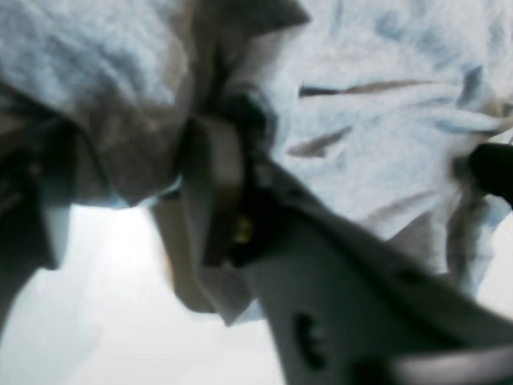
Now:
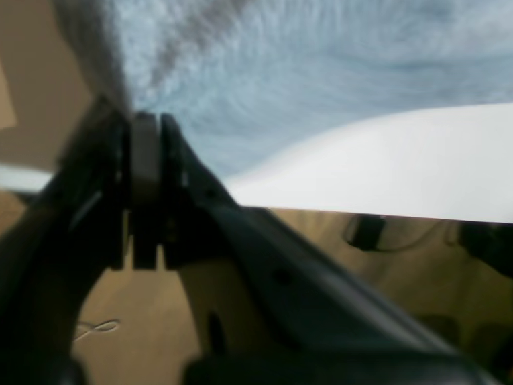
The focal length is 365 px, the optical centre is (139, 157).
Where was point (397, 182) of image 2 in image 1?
out of view
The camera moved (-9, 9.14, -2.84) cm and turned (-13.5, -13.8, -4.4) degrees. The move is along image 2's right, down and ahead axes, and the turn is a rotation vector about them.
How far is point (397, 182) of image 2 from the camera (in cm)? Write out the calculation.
In image 1: out of view, so can't triangulate
Depth ≈ 23.1 cm
